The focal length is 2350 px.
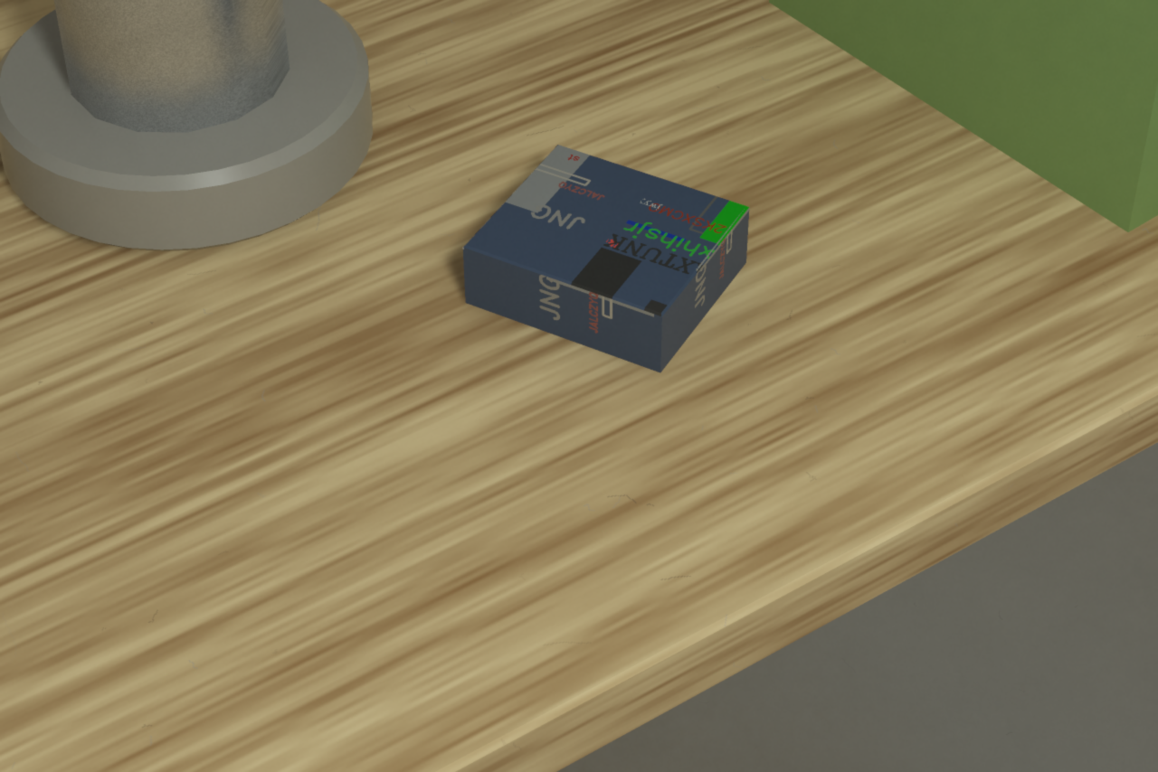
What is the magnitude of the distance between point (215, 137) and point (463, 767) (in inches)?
11.18

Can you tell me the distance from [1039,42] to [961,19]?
4.0cm

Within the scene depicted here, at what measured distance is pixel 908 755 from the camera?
5.583 feet

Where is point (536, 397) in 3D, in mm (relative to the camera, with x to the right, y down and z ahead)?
(-15, 4, 812)

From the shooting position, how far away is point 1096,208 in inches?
34.89

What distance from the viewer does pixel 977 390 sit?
2.671 feet

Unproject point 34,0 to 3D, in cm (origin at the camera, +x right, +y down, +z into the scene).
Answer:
(-23.1, -16.4, 99.7)

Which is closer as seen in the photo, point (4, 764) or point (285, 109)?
point (4, 764)

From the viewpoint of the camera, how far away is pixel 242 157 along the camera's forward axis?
0.857 meters

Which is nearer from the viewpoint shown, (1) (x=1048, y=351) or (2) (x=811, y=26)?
(1) (x=1048, y=351)

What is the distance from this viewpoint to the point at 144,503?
2.543ft

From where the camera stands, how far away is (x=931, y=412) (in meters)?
0.806

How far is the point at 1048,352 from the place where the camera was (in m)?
0.829

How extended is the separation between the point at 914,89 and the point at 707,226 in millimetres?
150

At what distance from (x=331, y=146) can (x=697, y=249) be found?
0.486 ft

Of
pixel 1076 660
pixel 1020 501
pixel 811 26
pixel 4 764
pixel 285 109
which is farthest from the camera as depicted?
pixel 1076 660

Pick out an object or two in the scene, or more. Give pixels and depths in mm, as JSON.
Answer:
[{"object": "box", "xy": [606, 257], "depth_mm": 825}]

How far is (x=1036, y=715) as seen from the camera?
5.671 feet
